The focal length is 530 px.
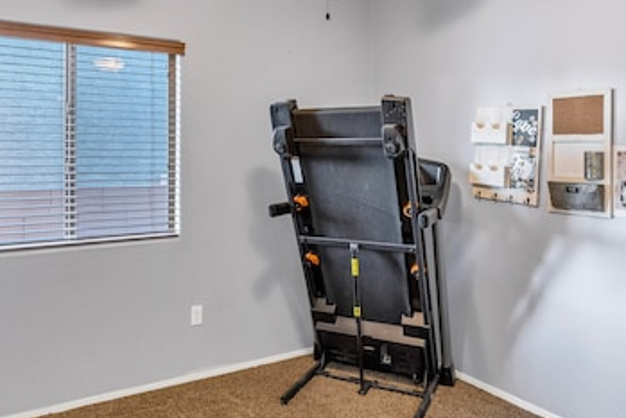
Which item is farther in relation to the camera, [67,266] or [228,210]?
[228,210]

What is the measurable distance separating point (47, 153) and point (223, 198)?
106 centimetres

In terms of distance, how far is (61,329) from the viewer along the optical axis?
2745 millimetres

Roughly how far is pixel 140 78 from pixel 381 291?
1798 millimetres

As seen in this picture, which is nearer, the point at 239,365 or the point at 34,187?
the point at 34,187

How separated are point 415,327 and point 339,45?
1.93 m

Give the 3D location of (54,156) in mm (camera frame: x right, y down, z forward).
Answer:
(-1391, -279, 2690)

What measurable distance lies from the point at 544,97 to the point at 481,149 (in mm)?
461

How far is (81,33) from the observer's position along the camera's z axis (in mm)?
2631

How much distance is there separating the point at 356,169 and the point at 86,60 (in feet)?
5.17

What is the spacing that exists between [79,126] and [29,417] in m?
1.52

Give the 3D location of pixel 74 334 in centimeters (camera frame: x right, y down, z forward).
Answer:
(-128, 66, 279)

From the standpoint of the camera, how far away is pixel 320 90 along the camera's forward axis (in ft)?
11.9

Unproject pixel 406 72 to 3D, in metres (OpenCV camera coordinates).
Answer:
(0.62, -0.94, 3.62)

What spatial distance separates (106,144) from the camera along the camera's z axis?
9.37 ft

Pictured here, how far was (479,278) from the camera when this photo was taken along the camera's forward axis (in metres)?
3.31

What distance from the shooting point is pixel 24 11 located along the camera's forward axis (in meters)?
2.47

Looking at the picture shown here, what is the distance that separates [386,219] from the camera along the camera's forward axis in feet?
9.04

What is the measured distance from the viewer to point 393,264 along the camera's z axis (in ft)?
9.38

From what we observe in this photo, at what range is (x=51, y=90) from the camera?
2.63m
